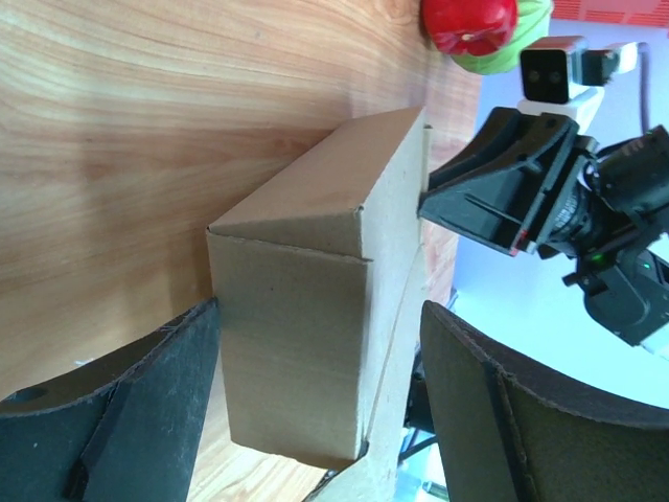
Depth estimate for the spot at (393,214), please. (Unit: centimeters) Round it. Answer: 18 centimeters
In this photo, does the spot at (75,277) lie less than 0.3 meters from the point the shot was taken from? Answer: yes
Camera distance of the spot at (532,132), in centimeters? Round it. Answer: 31 centimeters
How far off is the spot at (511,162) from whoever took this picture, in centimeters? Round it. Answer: 30 centimeters
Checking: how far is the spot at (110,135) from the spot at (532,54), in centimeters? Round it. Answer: 31 centimeters
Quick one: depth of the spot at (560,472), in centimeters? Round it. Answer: 6 centimeters
